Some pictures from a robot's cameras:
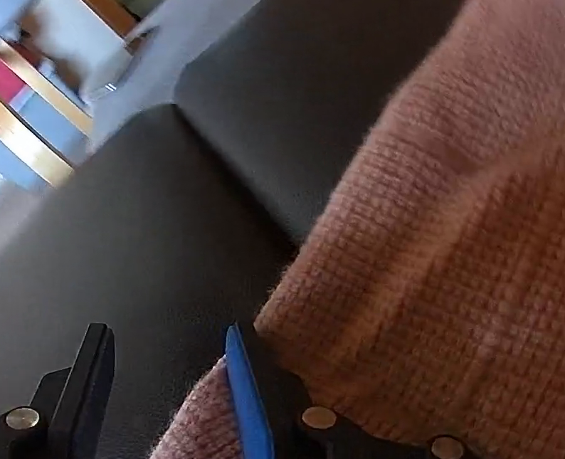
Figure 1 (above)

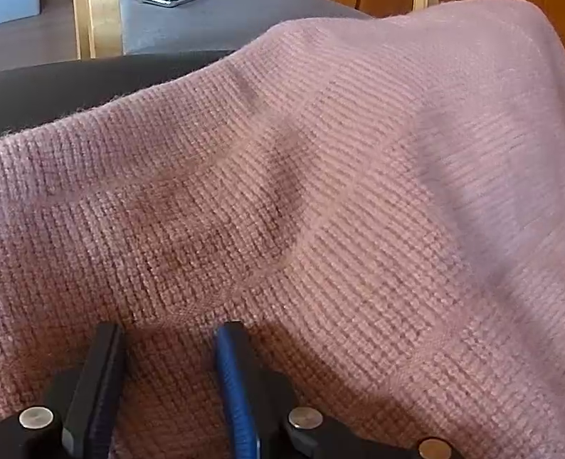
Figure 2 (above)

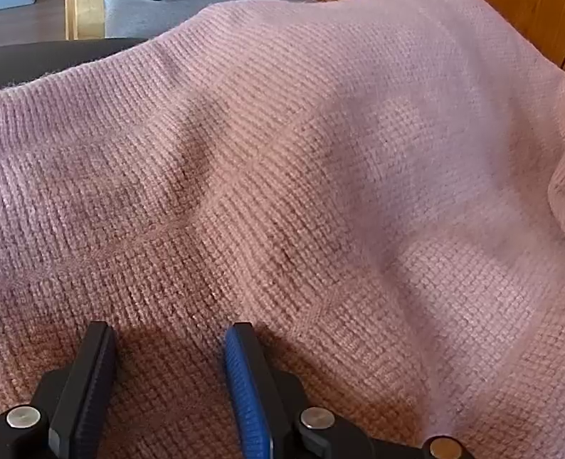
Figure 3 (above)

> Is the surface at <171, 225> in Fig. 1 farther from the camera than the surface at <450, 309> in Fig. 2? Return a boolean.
True
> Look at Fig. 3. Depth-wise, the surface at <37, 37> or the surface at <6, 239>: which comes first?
The surface at <6, 239>.
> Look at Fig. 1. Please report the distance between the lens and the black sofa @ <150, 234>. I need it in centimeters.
Approximately 19.5 centimeters.
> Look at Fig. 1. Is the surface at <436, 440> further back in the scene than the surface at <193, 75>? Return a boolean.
False
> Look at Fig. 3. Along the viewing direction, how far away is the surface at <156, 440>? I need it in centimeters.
Approximately 9.2 centimeters.
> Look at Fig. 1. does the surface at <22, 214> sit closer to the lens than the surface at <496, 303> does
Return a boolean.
False
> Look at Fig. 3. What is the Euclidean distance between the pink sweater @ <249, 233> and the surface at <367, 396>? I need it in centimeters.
Approximately 5.6 centimeters.
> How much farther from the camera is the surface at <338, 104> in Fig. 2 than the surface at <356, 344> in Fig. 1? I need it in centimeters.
4.5 centimeters.
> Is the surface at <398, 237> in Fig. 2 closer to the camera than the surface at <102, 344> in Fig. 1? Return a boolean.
False
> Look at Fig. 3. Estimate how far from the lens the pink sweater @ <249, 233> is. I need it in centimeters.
Approximately 12.5 centimeters.
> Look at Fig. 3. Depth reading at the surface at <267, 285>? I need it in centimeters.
Approximately 11.7 centimeters.
